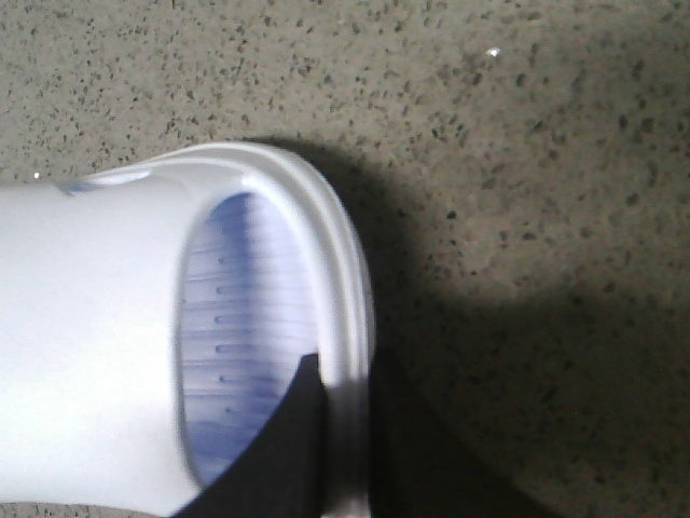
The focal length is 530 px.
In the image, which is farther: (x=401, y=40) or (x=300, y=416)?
(x=401, y=40)

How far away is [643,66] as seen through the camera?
0.116m

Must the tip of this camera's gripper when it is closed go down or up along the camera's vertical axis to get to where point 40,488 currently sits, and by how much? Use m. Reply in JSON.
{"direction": "down", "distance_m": 0.030}

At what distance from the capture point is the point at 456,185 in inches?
5.31

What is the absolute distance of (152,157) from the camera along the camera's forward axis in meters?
0.190

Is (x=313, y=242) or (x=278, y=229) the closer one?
(x=313, y=242)

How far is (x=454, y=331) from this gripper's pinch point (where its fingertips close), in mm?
32

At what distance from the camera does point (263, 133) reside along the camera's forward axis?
166 mm

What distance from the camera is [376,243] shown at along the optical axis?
145 millimetres

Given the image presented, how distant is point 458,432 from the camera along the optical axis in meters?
0.131

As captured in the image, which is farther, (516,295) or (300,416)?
(516,295)

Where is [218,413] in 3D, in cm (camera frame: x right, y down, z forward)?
(-3.4, 4.4, 14.0)

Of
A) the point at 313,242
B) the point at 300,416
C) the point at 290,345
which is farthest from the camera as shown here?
the point at 290,345

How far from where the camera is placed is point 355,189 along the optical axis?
14.9 centimetres

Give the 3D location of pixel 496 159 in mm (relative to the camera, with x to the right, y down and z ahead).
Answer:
(36, -22, 130)

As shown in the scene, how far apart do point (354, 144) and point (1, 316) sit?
101 mm

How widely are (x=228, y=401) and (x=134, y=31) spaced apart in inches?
5.58

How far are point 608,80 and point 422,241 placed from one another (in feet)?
0.184

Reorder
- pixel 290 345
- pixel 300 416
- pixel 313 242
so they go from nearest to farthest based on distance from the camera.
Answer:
pixel 300 416
pixel 313 242
pixel 290 345

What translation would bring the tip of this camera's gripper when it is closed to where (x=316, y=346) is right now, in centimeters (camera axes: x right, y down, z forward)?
(-0.8, -0.8, 0.8)

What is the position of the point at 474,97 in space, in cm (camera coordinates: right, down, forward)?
(3.2, -3.8, 13.4)

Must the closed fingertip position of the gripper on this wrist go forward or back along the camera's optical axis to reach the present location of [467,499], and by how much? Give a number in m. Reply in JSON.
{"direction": "back", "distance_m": 0.054}

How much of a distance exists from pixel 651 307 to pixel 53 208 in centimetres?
14.6

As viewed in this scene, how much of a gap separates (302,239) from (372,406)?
37mm

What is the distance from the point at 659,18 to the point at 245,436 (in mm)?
137

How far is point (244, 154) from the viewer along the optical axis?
14.4 centimetres

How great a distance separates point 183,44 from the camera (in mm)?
184
